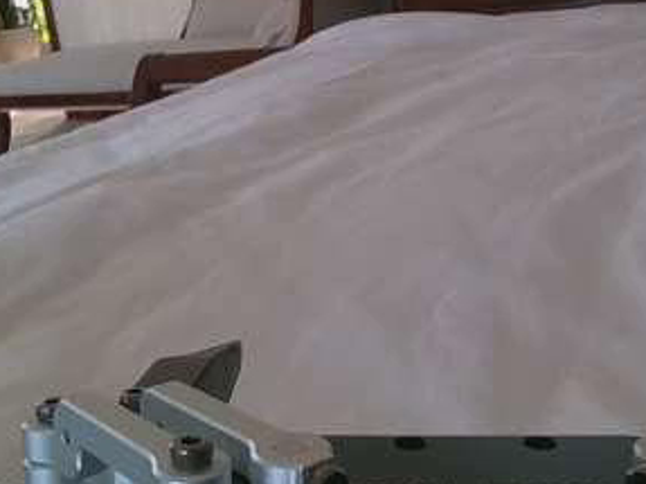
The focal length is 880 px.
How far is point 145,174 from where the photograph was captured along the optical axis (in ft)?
2.258

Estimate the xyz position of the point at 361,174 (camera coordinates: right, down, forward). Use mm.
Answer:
(28, -49, 632)

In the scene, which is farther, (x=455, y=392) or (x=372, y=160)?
(x=372, y=160)

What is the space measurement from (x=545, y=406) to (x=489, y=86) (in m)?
0.551

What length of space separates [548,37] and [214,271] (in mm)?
716

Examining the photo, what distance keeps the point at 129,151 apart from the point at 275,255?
0.339 m

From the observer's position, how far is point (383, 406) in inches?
14.17

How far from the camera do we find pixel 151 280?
511mm

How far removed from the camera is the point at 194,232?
0.571 metres

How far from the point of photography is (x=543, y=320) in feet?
1.306

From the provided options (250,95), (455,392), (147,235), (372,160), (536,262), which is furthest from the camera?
(250,95)

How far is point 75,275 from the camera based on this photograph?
1.732 ft

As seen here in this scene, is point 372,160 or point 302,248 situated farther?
point 372,160

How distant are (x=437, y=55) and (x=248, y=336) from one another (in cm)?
69.0

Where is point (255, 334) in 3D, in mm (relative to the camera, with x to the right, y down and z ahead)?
(-31, 43, 431)

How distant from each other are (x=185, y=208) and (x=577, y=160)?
0.269 m

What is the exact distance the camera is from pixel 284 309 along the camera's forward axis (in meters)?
0.449

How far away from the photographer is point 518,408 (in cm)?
34.2

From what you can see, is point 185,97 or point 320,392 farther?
point 185,97

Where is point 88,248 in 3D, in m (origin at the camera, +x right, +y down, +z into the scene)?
(-0.142, 0.003, 0.557)

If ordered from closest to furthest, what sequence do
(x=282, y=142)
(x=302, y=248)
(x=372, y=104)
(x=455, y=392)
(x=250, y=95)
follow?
(x=455, y=392)
(x=302, y=248)
(x=282, y=142)
(x=372, y=104)
(x=250, y=95)

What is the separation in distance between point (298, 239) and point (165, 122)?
44.4cm

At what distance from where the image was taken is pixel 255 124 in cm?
80.5
